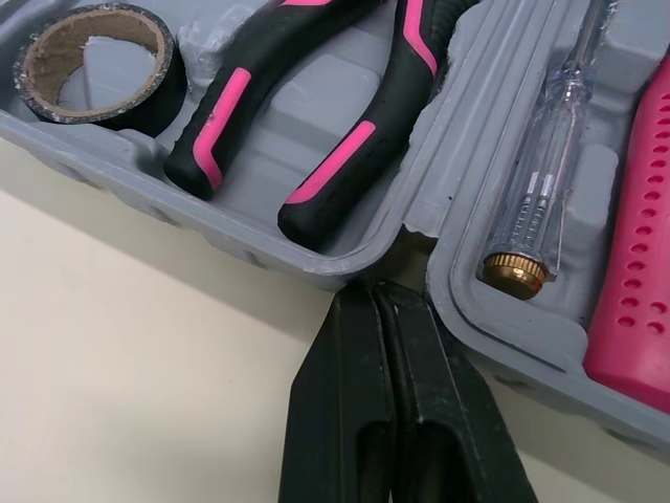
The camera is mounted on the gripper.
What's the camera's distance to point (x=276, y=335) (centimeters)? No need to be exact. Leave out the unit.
10
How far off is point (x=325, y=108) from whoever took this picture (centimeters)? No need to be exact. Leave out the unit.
11
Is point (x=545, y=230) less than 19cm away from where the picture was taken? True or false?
True.
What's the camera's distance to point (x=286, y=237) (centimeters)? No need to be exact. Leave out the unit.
10
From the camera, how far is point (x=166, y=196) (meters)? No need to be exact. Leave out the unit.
0.09
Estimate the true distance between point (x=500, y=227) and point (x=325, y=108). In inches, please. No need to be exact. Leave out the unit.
2
